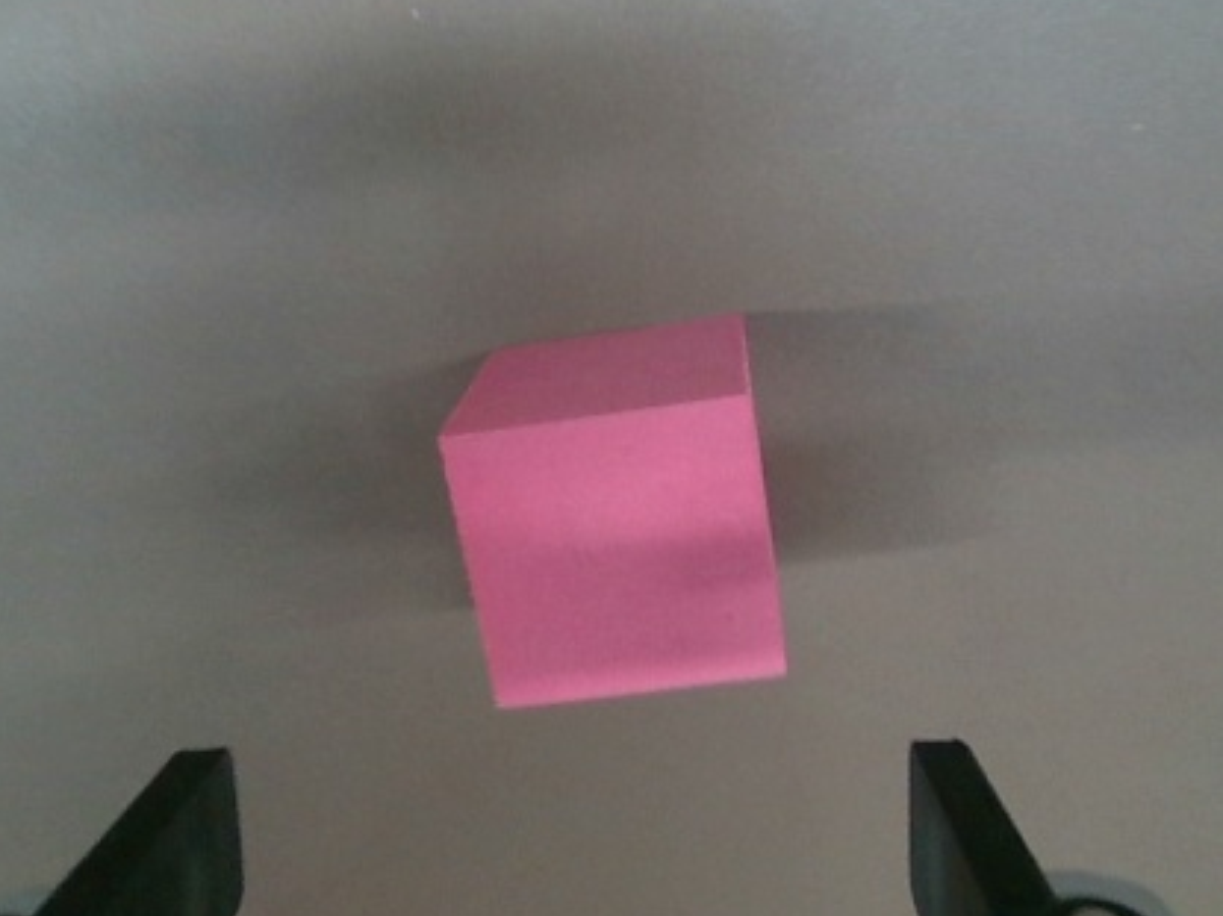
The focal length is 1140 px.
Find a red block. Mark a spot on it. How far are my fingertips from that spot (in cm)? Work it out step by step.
Where the fingertips would meet: pixel (577, 758), depth ≈ 16.4 cm
Red block: pixel (608, 513), depth ≈ 20.4 cm
Ahead = object depth − fingertip depth = 20.4 − 16.4 = 4.0 cm
Right of the fingertips ≈ 0.3 cm
Down from the fingertips ≈ -2.9 cm
Total distance = √(ahead² + right² + down²) = √(4.0² + 0.3² + (-2.9)²) = 4.9 cm
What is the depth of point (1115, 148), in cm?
24.4
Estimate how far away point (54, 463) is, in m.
0.28
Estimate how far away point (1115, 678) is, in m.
0.28
